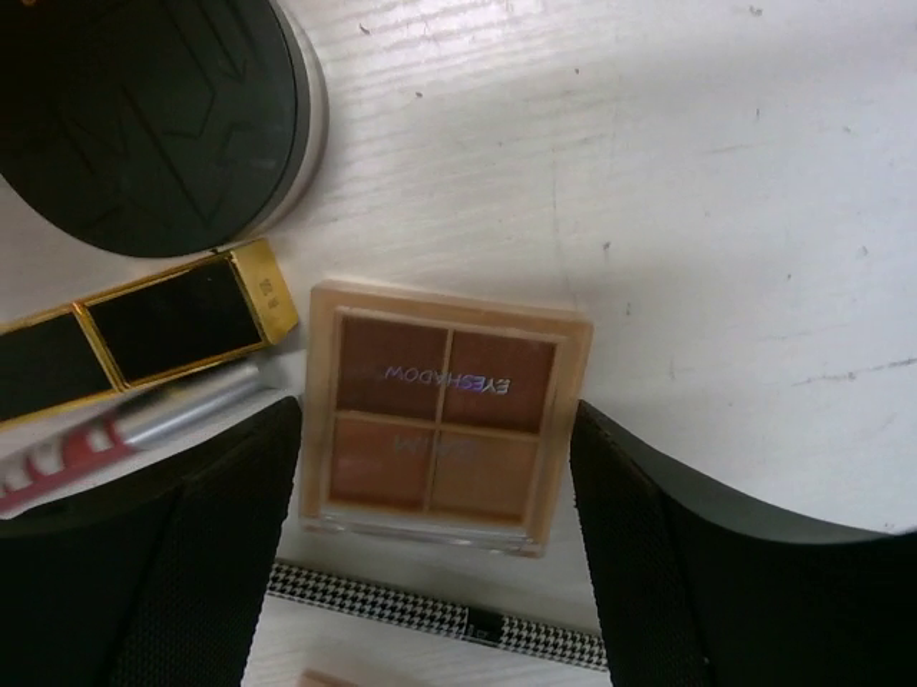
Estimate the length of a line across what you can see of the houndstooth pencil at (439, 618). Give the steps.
True span ≈ 1.1 cm
Edge pixels: (436, 635), (444, 600)
Span in the image = √((444 − 436)² + (635 − 600)²) = 36 px
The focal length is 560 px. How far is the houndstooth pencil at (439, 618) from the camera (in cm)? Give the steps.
Distance from the camera = focal length × true span / span in the image = 560 × 1.1 / 36 = 17.1 cm
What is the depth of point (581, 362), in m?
0.143
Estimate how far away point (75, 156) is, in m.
0.106
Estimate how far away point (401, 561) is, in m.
0.165
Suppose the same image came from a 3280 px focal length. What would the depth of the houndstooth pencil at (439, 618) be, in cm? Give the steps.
Distance from the camera = focal length × true span / span in the image = 3280 × 1.1 / 36 = 100.2 cm
